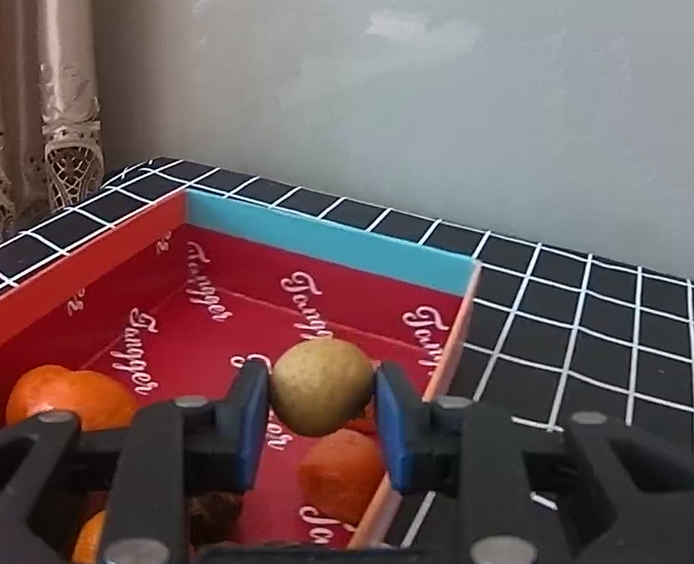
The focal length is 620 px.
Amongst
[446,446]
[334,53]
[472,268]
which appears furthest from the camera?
[334,53]

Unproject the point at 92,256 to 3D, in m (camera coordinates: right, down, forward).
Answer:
(-0.120, -0.011, 0.277)

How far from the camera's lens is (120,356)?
0.970 feet

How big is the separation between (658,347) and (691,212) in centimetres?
15.0

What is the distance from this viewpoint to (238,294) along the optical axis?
0.35 m

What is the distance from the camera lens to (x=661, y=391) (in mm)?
305

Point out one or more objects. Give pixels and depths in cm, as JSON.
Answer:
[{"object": "red cardboard tray", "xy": [204, 330], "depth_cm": 32.4}, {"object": "small round tan fruit", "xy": [323, 386], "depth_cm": 12.7}]

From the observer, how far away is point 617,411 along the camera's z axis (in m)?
0.29

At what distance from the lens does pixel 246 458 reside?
94mm

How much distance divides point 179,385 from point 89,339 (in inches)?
2.03

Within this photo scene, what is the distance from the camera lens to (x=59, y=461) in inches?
3.05

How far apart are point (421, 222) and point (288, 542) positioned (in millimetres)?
299

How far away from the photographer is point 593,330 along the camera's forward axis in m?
0.35

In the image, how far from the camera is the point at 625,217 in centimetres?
45.3

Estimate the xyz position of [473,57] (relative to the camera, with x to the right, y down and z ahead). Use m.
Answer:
(0.099, -0.171, 0.451)

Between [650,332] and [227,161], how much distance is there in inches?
16.05

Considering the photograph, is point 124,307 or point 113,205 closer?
point 124,307

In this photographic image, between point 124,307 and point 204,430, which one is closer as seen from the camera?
point 204,430
